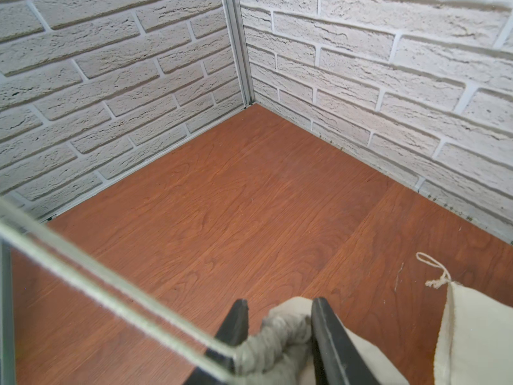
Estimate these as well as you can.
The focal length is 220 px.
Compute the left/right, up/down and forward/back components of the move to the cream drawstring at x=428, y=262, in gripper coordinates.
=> 24.9cm to the right / 18.3cm down / 22.0cm forward
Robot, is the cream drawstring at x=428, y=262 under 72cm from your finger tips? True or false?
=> true
